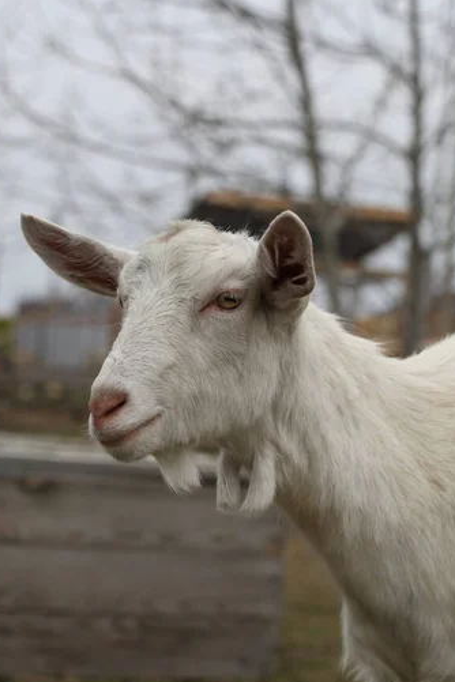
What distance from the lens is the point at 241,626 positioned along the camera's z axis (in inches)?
216

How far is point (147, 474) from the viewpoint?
540 centimetres

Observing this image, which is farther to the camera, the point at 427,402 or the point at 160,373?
the point at 427,402

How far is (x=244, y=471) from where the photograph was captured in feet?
9.58

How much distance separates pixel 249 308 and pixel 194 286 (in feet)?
0.56

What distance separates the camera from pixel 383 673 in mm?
3083

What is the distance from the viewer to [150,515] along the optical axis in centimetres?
539

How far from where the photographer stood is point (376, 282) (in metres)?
7.03

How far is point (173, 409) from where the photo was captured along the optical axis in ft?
8.55

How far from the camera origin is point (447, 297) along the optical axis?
7.07 m

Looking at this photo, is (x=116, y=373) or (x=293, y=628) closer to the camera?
(x=116, y=373)

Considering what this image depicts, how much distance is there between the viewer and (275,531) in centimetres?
556

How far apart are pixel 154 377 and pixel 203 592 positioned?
10.3 ft

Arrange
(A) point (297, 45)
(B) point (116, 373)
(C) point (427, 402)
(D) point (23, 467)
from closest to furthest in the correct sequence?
1. (B) point (116, 373)
2. (C) point (427, 402)
3. (D) point (23, 467)
4. (A) point (297, 45)

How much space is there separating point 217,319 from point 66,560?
2.93 meters

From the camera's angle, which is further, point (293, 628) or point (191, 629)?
point (293, 628)

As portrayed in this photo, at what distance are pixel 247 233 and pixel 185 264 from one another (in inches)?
14.0

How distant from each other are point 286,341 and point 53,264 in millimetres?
849

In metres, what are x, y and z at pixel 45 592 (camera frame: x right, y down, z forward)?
(-0.94, 1.30, 5.23)

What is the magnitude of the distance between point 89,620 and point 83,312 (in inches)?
570

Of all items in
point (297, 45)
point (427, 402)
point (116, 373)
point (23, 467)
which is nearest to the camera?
point (116, 373)

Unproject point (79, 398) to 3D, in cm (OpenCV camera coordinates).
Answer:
(-236, 92, 1618)

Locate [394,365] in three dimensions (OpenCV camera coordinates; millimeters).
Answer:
(524, 77, 3190)
